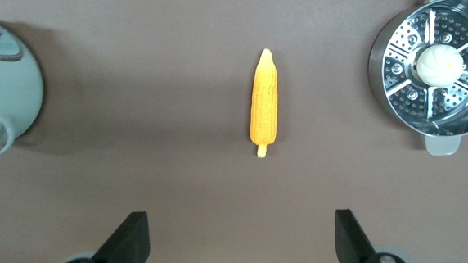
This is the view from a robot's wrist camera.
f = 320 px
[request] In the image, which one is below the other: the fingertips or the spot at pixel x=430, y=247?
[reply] the spot at pixel x=430, y=247
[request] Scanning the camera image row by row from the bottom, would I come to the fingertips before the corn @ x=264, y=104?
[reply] yes
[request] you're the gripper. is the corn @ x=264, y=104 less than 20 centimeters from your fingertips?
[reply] no
